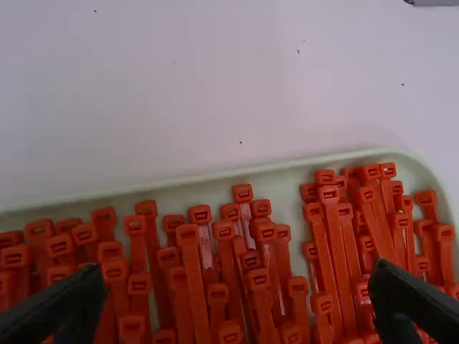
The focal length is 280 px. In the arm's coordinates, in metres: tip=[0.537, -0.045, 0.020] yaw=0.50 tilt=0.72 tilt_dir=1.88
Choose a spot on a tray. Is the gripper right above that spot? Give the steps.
Tray: pixel (275, 182)
Spot straight below the gripper: (225, 269)
Gap right in the picture ~ 0.026 m
Gap up in the picture ~ 0.042 m
Picture right, in the arm's axes = (cos(yaw), sin(yaw)) = (cos(0.50), sin(0.50)) = (0.878, 0.479)
Picture up, in the arm's axes = (-sin(yaw), cos(yaw)) = (-0.479, 0.878)
Move = gap right * picture right + gap up * picture up = 0.026 * (0.878, 0.479) + 0.042 * (-0.479, 0.878) = (0.003, 0.049) m
New position = tip + move = (0.537, -0.045) + (0.003, 0.049) = (0.540, 0.004) m
Distance to move = sqrt(0.003**2 + 0.049**2) = 0.049 m
Lined up (within 0.02 m)? 0.049 >= 0.02, so no
